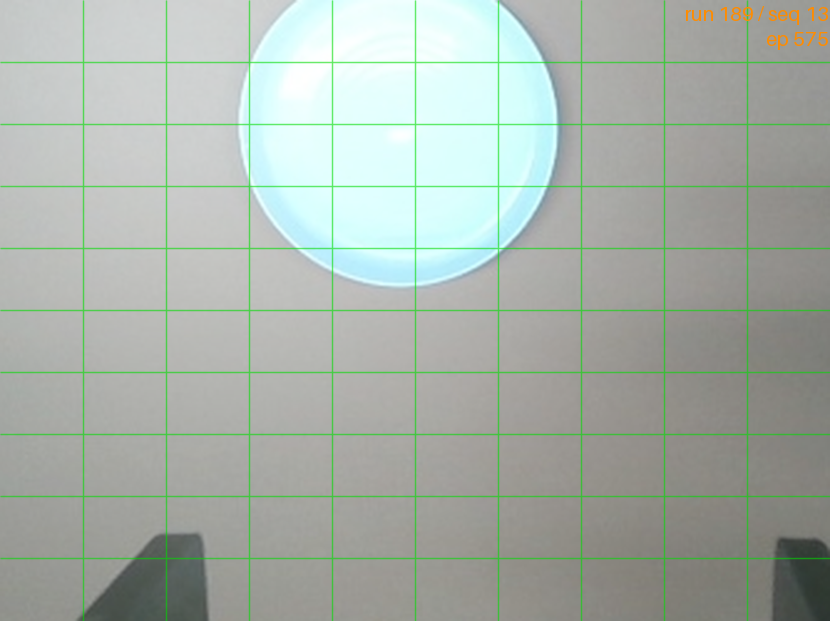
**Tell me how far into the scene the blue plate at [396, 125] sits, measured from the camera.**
570 mm.

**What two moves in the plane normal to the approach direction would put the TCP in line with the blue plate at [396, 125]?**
Left: 81 mm; up: 88 mm.

